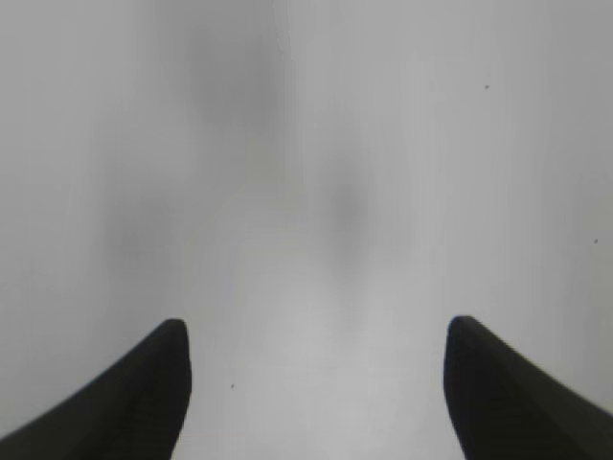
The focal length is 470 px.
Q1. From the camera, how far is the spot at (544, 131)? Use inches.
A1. 10.2 in

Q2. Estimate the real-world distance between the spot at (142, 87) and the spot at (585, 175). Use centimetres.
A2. 24.8 cm

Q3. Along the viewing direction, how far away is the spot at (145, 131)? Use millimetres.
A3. 262 mm

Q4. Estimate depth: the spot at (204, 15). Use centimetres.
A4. 26.2 cm

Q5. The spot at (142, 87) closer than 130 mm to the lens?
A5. no

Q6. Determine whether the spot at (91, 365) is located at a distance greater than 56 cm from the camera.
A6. no

